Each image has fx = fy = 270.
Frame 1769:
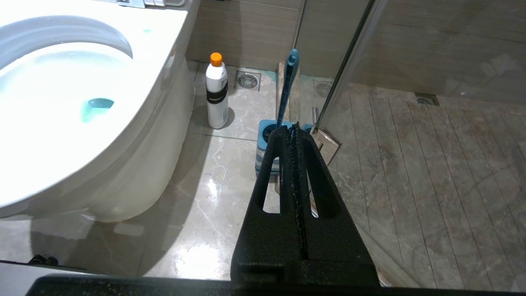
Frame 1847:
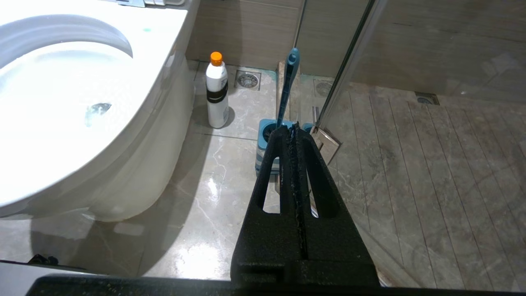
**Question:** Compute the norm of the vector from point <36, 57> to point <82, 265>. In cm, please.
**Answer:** 45.8

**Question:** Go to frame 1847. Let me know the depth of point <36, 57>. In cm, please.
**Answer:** 53.9

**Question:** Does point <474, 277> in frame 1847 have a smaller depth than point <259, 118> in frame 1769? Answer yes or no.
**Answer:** Yes

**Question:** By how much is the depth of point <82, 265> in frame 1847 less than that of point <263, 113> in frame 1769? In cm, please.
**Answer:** 31.2

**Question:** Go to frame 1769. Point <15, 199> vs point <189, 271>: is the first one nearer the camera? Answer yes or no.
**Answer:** Yes

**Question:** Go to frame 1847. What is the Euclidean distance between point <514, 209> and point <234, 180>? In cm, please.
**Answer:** 77.7

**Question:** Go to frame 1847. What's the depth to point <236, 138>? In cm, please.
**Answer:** 83.7

